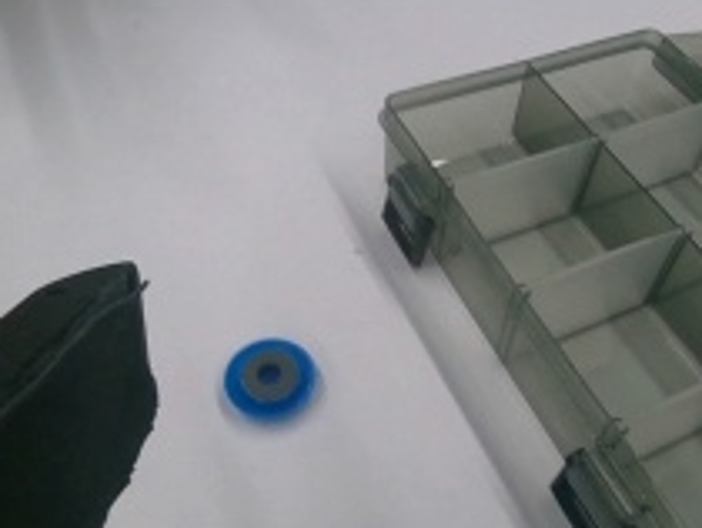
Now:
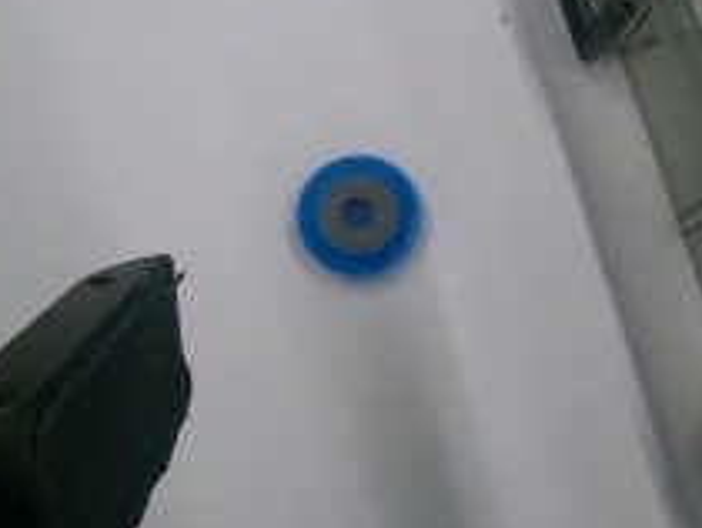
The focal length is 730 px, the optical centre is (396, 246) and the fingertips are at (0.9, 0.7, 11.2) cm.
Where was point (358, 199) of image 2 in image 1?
[269, 365]
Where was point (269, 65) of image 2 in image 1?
[195, 292]
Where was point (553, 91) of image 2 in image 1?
[398, 289]
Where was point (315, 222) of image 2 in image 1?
[239, 384]
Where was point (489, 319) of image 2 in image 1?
[376, 439]
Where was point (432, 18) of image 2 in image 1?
[308, 253]
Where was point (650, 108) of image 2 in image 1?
[466, 294]
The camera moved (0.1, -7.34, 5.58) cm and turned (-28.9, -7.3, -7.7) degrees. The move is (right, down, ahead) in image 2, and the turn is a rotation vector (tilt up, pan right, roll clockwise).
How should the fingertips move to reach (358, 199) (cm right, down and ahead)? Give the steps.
Match in image 1: (269, 365)
Lens distortion: small
With the camera's turn undone = (269, 365) rotated by (28.9, 7.3, 7.7) degrees = (371, -26)
Shift in y = -26 - 199 = -225 px
Pixels from centre = -26 - 246 = -272 px
Depth = (focal length · move down - pixels from centre · move ahead) / shift = (730 · (-7.34) - (-272) · 5.58) / (-225) = (-5358.2 - (-1517.76)) / (-225) = -3840.44 / (-225) = 17.1 cm
Right of the camera = (x - centre x) · depth / focal length = (358 - 396) · 17.1 / 730 = -0.9 cm
Down from the camera = (y - centre y) · depth / focal length = (199 - 246) · 17.1 / 730 = -1.1 cm
Offset = (right, down, depth) - fingertips = (-0.9, -1.1, 17.1) - (0.9, 0.7, 11.2) = (-1.8, -1.8, 5.9) cm
Would the fingertips close on that exact spot? no
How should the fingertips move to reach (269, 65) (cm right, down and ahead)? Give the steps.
Match in image 1: (195, 292)
Lens distortion: small
With the camera's turn undone = (195, 292) rotated by (28.9, 7.3, 7.7) degrees = (299, -119)
Shift in y = -119 - 65 = -184 px
Pixels from centre = -119 - 246 = -365 px
Depth = (focal length · move down - pixels from centre · move ahead) / shift = (730 · (-7.34) - (-365) · 5.58) / (-184) = (-5358.2 - (-2036.7)) / (-184) = -3321.5 / (-184) = 18.1 cm
Right of the camera = (x - centre x) · depth / focal length = (269 - 396) · 18.1 / 730 = -3.1 cm
Down from the camera = (y - centre y) · depth / focal length = (65 - 246) · 18.1 / 730 = -4.5 cm
Offset = (right, down, depth) - fingertips = (-3.1, -4.5, 18.1) - (0.9, 0.7, 11.2) = (-4.0, -5.2, 6.9) cm
Would the fingertips close on that exact spot? no
